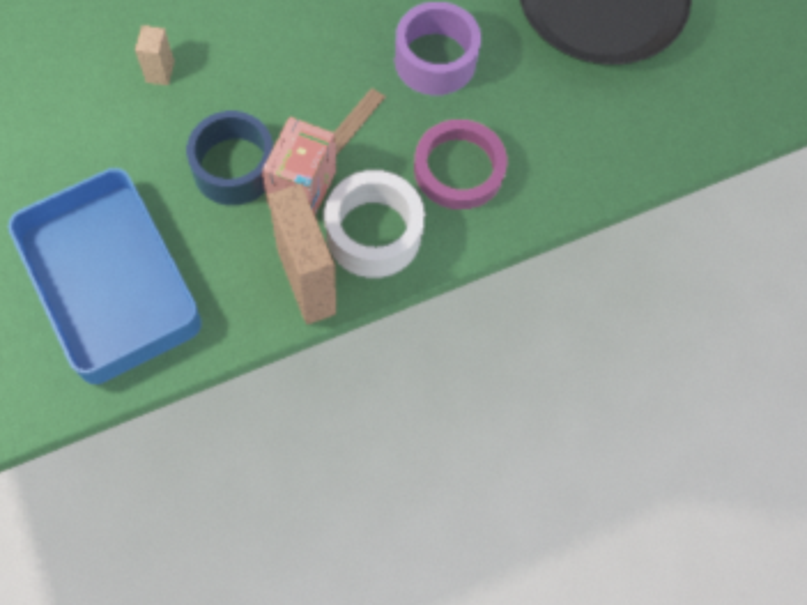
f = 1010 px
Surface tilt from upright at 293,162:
90°
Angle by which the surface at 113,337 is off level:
0°
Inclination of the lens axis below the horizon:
69°
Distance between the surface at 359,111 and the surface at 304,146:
14 centimeters
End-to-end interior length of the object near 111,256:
19 centimeters
